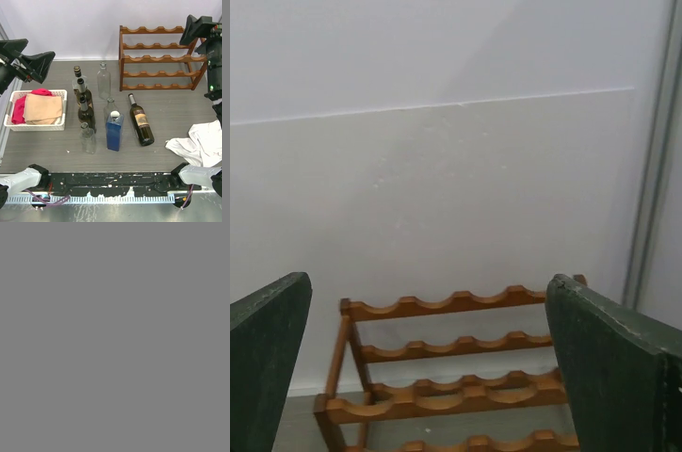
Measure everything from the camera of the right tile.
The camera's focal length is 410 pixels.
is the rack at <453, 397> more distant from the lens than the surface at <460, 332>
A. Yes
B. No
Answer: B.
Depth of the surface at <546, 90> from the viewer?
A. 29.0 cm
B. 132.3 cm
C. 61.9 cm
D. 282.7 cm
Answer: C.
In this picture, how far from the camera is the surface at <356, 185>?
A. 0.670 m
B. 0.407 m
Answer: A.
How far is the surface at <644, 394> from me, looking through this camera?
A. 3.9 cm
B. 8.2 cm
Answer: B.
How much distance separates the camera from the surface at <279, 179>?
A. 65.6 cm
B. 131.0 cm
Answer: A.
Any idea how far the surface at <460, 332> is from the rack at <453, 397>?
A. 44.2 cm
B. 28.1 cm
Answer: B.
